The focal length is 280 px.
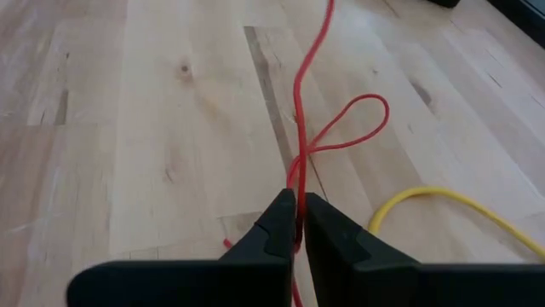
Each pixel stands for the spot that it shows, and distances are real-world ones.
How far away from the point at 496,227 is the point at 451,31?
9.34 inches

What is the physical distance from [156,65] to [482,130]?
25.0 cm

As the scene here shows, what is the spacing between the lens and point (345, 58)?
0.23 m

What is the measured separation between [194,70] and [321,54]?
0.11 metres

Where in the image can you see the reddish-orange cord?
(301, 192)

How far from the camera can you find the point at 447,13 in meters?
0.33

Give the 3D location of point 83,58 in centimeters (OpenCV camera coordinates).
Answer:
(-12.5, -6.4, 18.0)

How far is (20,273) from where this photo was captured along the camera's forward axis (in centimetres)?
10.9

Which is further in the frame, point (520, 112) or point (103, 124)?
point (520, 112)

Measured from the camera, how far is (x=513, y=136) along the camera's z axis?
21.9 centimetres

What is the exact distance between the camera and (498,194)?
0.18 m

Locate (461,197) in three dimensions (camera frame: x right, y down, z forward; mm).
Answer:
(114, 26, 167)

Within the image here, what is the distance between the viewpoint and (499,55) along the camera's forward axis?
0.29m

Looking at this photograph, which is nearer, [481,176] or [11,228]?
[11,228]

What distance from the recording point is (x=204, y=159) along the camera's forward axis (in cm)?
15.4

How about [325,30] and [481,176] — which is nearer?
[481,176]

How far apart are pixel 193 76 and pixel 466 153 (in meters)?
0.20

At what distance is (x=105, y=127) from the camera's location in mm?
154
